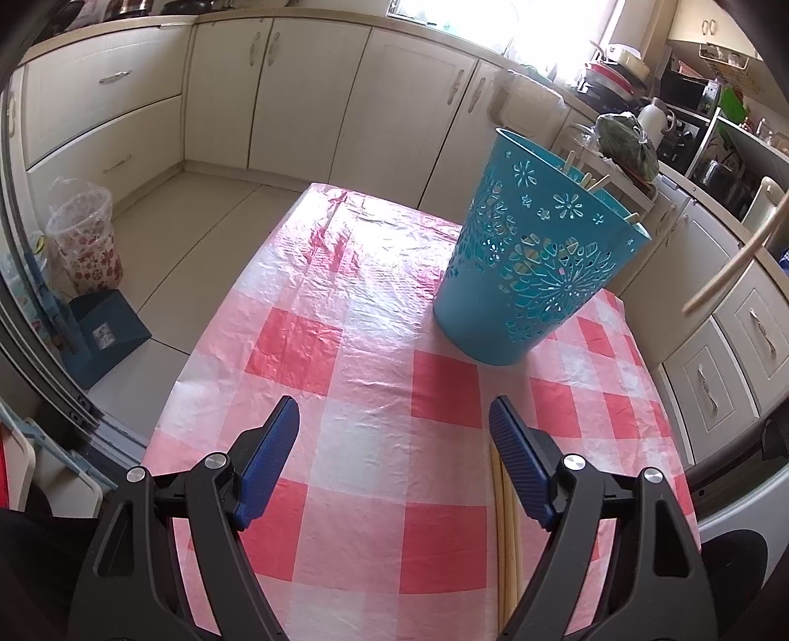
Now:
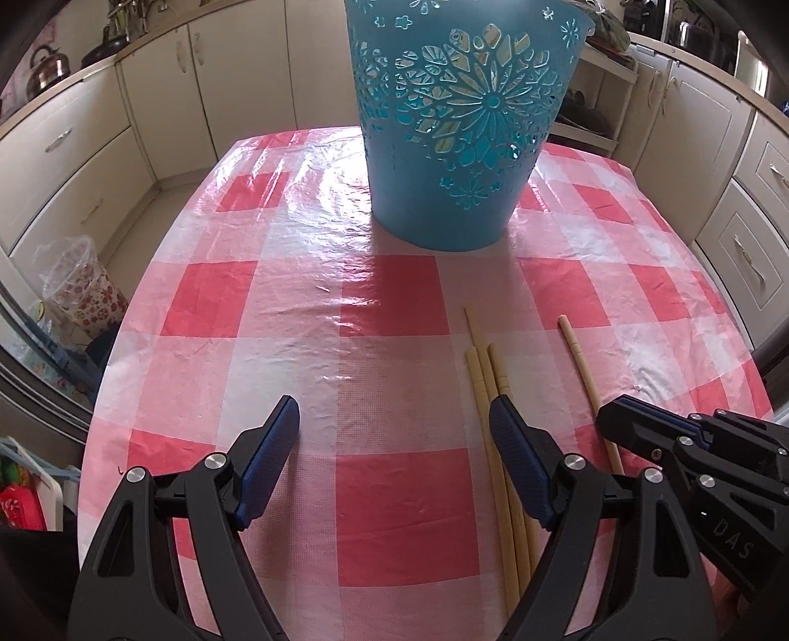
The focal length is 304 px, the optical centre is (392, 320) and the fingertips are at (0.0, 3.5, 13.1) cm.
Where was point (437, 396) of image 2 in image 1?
[471, 470]
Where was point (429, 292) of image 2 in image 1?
[472, 394]
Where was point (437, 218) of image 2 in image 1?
[490, 342]
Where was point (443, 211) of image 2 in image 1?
[497, 339]
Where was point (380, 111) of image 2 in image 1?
[489, 258]
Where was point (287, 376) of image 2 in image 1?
[370, 440]
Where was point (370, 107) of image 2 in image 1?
[481, 251]
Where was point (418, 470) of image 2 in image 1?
[457, 516]
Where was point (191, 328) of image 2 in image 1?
[280, 375]
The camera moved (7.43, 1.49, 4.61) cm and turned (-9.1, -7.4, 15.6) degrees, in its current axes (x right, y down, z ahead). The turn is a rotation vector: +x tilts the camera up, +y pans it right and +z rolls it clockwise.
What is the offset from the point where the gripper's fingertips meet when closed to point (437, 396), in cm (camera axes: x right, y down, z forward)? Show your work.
Same point in image 1: (471, 470)
Lens distortion: too large to triangulate
Depth: about 13.0 cm
Right of the camera: about 2.0 cm
Down from the camera: about 3.4 cm
From the fingertips = (right, down, depth) - fingertips = (2.0, 3.4, 13.0) - (0.0, 3.5, 13.1) = (2.0, -0.1, -0.1) cm
Would the fingertips close on that exact spot? maybe
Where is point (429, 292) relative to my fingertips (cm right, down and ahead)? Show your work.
Same point in image 1: (472, 394)
Lens distortion: small
Without the rotation = (472, 394) rotated by (9.1, 7.4, -15.6) degrees = (524, 317)
Disparity in x = 524 - 429 = 95 px
Pixels from centre = 524 - 392 = 132 px
Depth = (focal length * move right - pixels from centre * move ahead) / disparity = (304 * 7.43 - 132 * 4.61) / 95 = (2258.72 - 608.52) / 95 = 1650.2 / 95 = 17.4 cm
Right of the camera = (x - centre x) * depth / focal length = (429 - 392) * 17.4 / 304 = 2.1 cm
Down from the camera = (y - centre y) * depth / focal length = (292 - 320) * 17.4 / 304 = -1.6 cm
From the fingertips = (right, down, depth) - fingertips = (2.1, -1.6, 17.4) - (0.0, 3.5, 13.1) = (2.1, -5.1, 4.3) cm
Would the fingertips close on that exact spot? no
